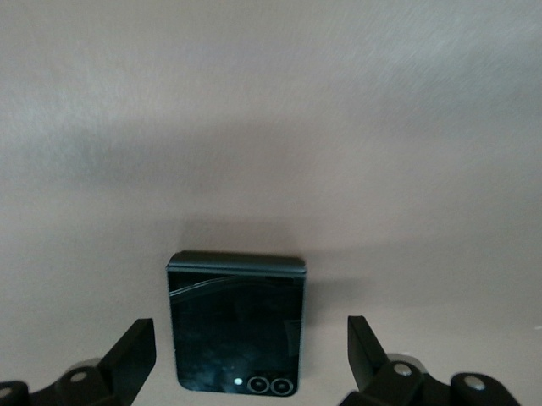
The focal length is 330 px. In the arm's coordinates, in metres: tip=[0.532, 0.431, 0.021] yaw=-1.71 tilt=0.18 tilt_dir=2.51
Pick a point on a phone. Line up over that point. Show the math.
Phone: at (235, 304)
Going straight down, the gripper lands at: (252, 317)
Error right in the image ≈ -0.009 m
Error up in the image ≈ 0.008 m
Image right, in the arm's axes = (cos(yaw), sin(yaw)) = (cos(-1.71), sin(-1.71)) = (-0.139, -0.990)
Image up, in the arm's axes = (-sin(yaw), cos(yaw)) = (0.990, -0.139)
Move = error right × image right + error up × image up = -0.009 × (-0.139, -0.990) + 0.008 × (0.990, -0.139) = (0.009, 0.008) m
Target = tip + move = (0.532, 0.431) + (0.009, 0.008) = (0.541, 0.439) m
Length of the move = √(0.009² + 0.008²) = 0.012 m
Already lined up (within 0.02 m)? 0.012 < 0.02, so yes
